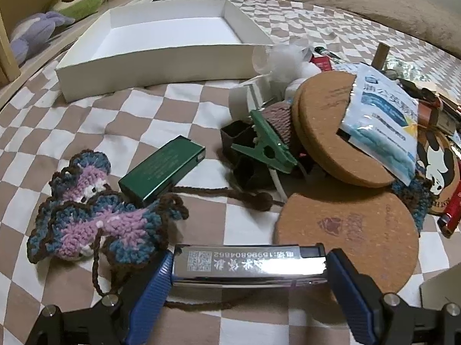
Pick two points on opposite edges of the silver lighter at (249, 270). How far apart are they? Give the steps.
True size ≈ 2.1 cm
Endpoints: (249, 245), (250, 287)
Size in the image = √((250 - 249)² + (287 - 245)²) = 42 px
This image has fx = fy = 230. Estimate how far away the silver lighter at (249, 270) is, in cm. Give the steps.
Distance = focal length · true size / size in the image = 230 · 2.1 / 42 = 11.5 cm
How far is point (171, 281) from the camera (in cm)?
10.4
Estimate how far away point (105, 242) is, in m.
0.121
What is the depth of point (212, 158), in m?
0.187
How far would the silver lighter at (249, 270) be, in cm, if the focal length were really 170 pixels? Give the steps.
Distance = focal length · true size / size in the image = 170 · 2.1 / 42 = 8.5 cm
